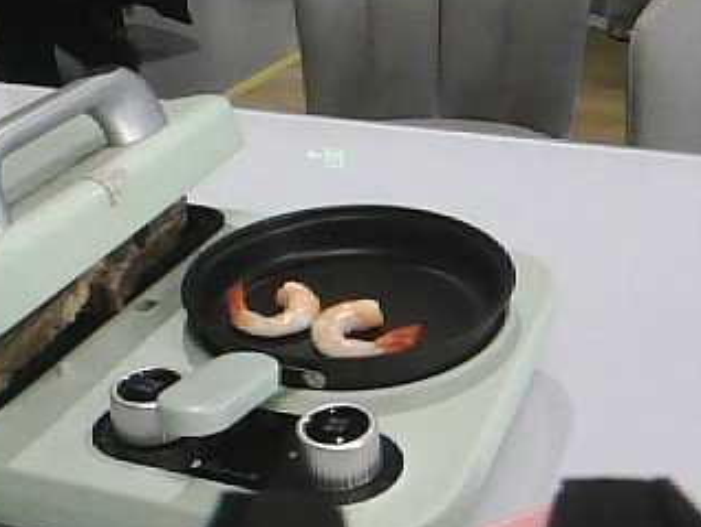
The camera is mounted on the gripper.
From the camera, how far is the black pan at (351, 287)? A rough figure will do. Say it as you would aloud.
fifty-eight centimetres

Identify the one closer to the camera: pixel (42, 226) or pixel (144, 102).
pixel (42, 226)

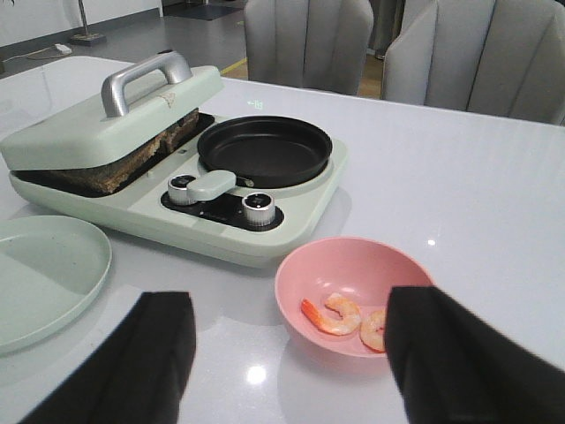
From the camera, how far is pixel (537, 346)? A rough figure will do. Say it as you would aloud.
thirty-eight centimetres

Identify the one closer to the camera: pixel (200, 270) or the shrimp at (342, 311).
the shrimp at (342, 311)

